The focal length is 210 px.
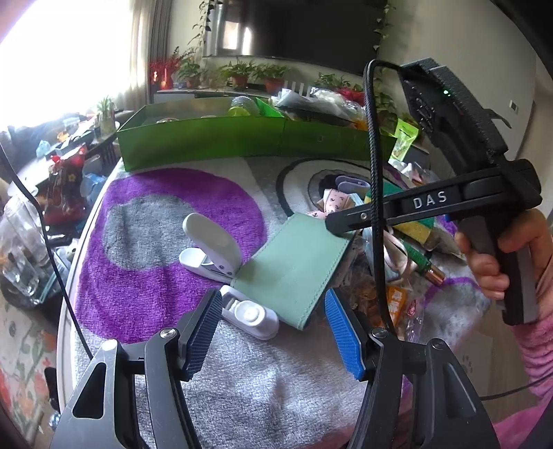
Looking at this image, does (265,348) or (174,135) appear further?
(174,135)

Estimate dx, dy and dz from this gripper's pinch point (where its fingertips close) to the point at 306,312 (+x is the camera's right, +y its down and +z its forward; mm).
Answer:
(21, 15, 1)

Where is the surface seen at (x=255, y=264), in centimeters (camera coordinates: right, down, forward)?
(-1.5, 2.2, 16.4)

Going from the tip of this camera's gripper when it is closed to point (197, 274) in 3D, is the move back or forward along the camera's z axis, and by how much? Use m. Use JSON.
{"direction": "forward", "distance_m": 0.039}

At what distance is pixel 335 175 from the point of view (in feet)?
1.07

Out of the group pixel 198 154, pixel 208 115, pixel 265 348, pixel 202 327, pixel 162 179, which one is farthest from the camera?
pixel 208 115

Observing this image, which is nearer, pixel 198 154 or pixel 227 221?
pixel 227 221

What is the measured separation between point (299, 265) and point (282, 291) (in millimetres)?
24

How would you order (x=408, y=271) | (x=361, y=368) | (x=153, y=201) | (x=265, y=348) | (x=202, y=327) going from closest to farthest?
(x=361, y=368) < (x=202, y=327) < (x=265, y=348) < (x=408, y=271) < (x=153, y=201)

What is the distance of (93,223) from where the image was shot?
0.18 metres

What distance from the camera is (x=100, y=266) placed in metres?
0.15

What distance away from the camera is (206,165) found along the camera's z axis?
297mm

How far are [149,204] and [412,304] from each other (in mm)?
298

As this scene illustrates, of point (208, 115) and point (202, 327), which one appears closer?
point (202, 327)

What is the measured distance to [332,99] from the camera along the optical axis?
361mm

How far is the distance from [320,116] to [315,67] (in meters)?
1.47

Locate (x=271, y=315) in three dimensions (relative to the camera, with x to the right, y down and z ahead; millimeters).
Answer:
(-2, 52, 132)

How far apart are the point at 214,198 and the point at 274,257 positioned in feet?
0.40

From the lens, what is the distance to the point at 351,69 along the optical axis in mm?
1166

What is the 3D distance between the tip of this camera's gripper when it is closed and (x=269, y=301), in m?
0.01

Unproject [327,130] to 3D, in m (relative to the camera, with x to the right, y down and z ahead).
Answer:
(0.091, -0.182, 0.331)

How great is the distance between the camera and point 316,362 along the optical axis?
131mm

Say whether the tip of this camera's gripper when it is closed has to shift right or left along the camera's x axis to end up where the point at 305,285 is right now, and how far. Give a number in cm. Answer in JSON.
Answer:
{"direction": "right", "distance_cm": 2.2}

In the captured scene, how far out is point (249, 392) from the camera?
4.37 inches

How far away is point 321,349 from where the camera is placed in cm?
13.9

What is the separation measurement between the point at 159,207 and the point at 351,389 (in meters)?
0.26

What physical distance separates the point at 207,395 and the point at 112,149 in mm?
1077
